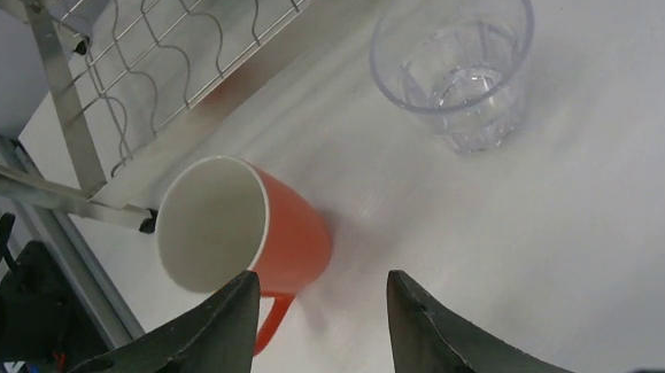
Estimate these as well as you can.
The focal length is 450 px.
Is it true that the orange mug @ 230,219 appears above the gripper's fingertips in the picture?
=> Yes.
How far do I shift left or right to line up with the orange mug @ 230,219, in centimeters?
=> Roughly 6.7 centimeters to the left.
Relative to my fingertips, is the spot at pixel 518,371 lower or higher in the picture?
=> The spot at pixel 518,371 is lower in the picture.
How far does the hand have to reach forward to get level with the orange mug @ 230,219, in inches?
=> Around 4.7 inches forward.
